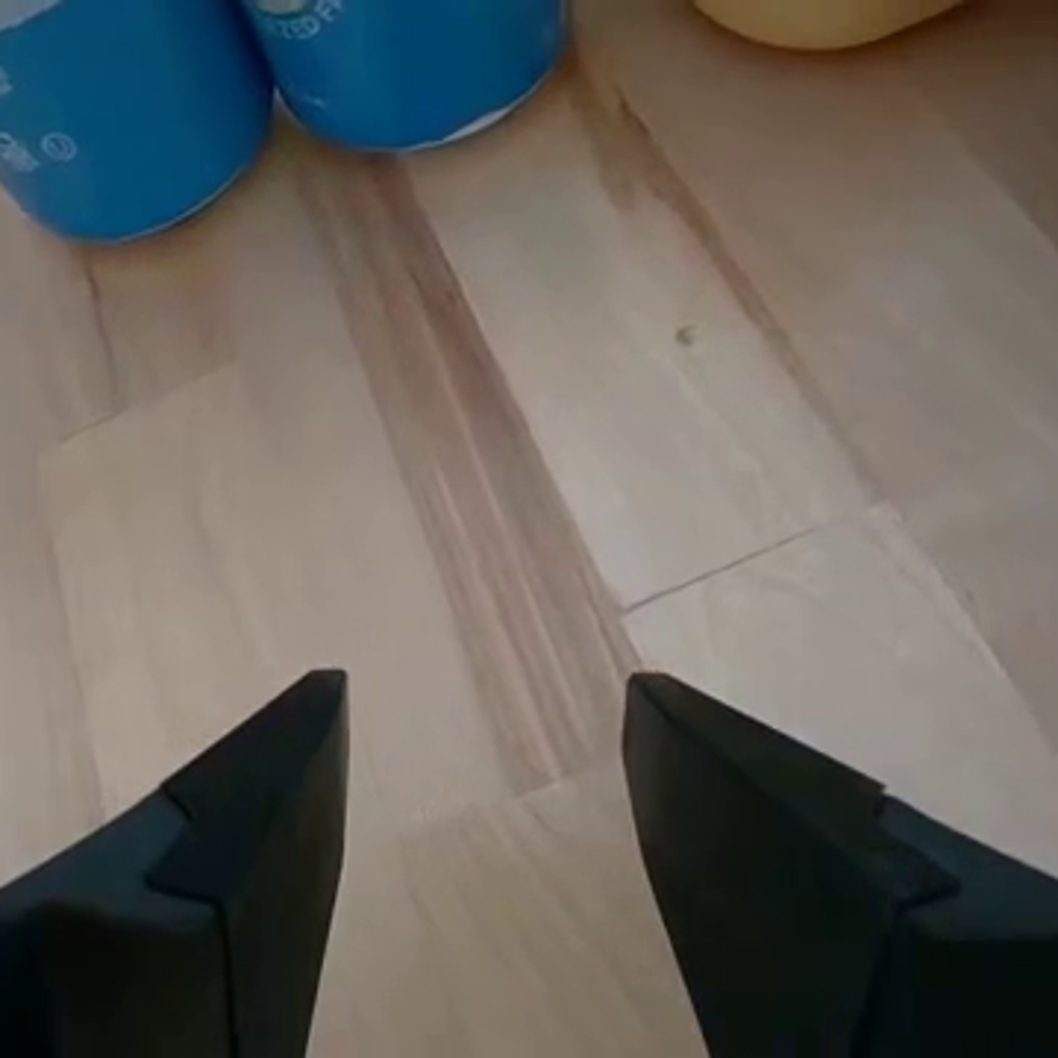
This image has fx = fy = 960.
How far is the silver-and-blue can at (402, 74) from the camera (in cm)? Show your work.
True span ≈ 5.4 cm
Opposite edges: (274, 74), (545, 74)
Apparent span = 545 - 274 = 271 px
Distance = focal length * true span / apparent span = 960 * 5.4 / 271 = 19.1 cm
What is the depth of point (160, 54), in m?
0.173
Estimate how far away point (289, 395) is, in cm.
18.6
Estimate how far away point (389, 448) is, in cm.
17.6
